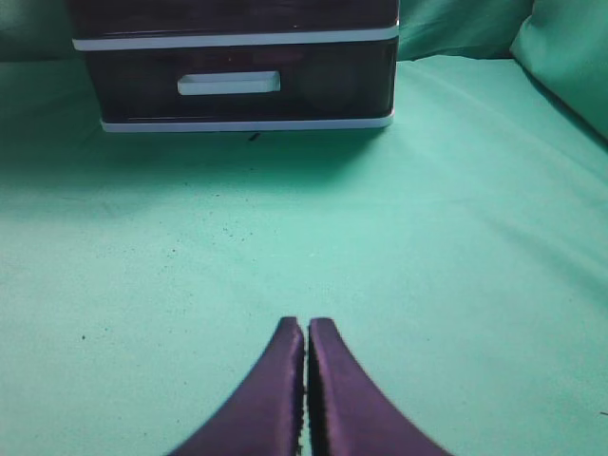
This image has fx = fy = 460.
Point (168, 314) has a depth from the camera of 12 inches.
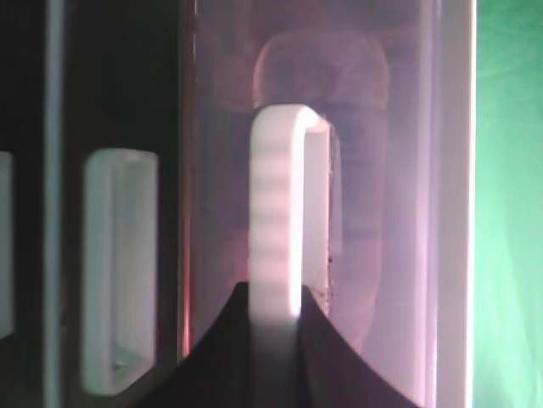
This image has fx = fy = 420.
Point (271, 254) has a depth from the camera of 4 inches.
